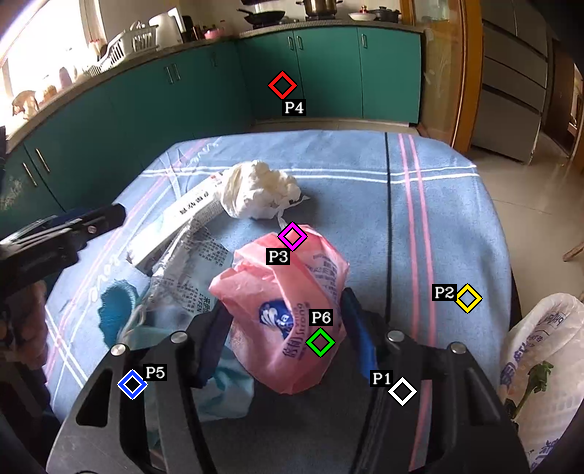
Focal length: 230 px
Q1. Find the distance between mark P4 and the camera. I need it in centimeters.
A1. 137.2

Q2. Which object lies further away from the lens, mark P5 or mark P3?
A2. mark P3

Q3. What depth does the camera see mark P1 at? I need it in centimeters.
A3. 4.7

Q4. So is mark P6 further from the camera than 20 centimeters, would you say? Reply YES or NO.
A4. NO.

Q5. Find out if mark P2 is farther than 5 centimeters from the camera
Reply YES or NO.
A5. YES.

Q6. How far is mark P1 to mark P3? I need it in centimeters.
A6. 9.3

